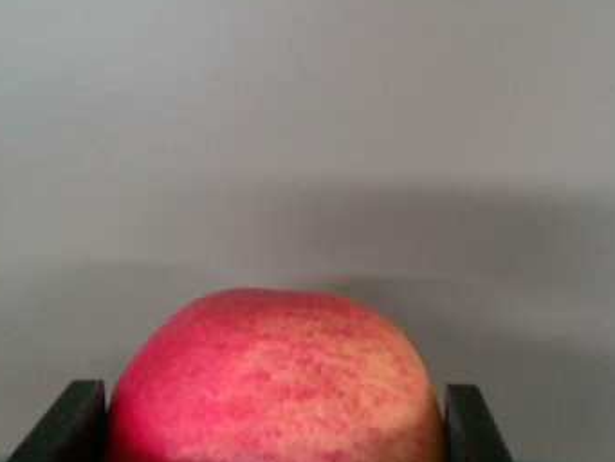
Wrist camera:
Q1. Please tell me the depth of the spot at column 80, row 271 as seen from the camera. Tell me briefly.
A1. 23.5 cm from the camera.

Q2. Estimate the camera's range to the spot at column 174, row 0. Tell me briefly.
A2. About 22.0 cm from the camera.

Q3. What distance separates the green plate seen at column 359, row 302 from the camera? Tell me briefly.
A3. I can't see the green plate here.

